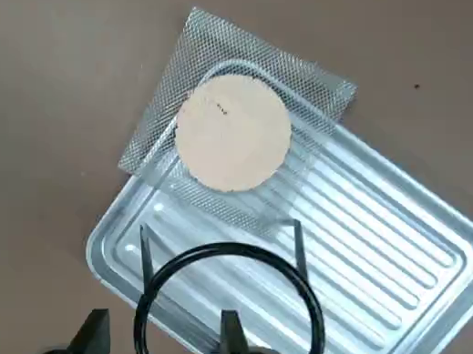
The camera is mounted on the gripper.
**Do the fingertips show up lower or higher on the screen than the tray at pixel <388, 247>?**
Lower

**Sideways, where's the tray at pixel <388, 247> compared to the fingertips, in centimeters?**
15.9 centimeters right

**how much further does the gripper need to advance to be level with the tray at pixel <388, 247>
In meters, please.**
Around 0.111 meters

